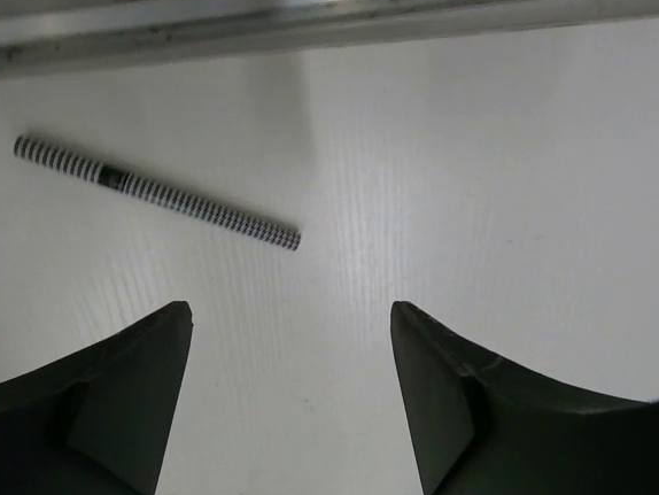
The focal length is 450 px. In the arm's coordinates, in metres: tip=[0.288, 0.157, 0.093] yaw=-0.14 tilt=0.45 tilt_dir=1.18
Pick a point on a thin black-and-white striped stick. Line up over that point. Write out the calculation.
Thin black-and-white striped stick: pixel (33, 151)
Going straight down, the gripper lands at: (273, 217)
Offset right in the picture: about -0.103 m
Offset up in the picture: about 0.037 m
Picture right, in the arm's axes = (cos(yaw), sin(yaw)) = (cos(-0.14), sin(-0.14)) = (0.990, -0.140)
Picture up, in the arm's axes = (-sin(yaw), cos(yaw)) = (0.140, 0.990)
Move = offset right * picture right + offset up * picture up = -0.103 * (0.990, -0.140) + 0.037 * (0.140, 0.990) = (-0.097, 0.051) m
Target = tip + move = (0.288, 0.157) + (-0.097, 0.051) = (0.191, 0.208) m
Distance to move = sqrt((-0.097)^2 + 0.051^2) = 0.110 m
Lined up already (within 0.02 m)? 0.110 >= 0.02, so no
